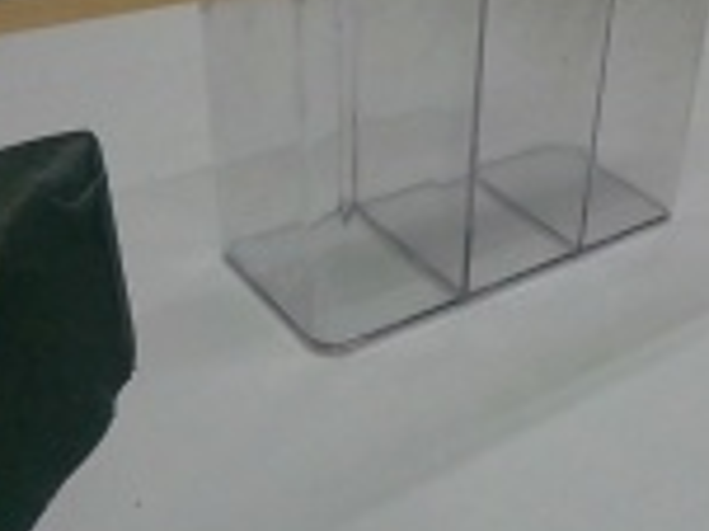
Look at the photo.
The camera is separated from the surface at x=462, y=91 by 23.7 cm.
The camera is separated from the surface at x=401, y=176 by 24.1 cm.
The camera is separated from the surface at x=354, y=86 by 22.3 cm.
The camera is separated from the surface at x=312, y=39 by 22.0 cm.
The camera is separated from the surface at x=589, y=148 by 26.7 cm.
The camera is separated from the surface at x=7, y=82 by 39.5 cm.
